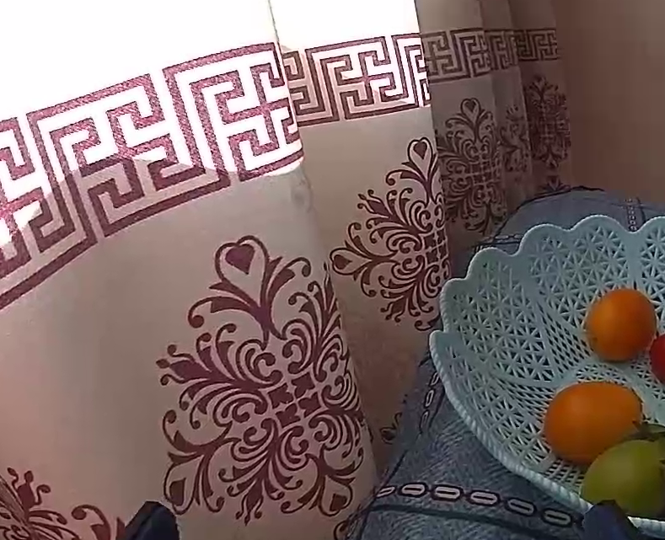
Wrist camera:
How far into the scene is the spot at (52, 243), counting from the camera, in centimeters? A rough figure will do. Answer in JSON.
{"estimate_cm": 14}
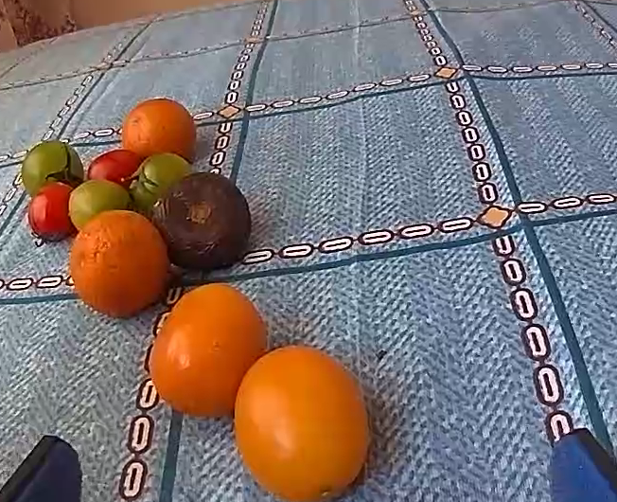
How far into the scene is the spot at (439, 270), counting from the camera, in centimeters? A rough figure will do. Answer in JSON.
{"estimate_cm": 21}
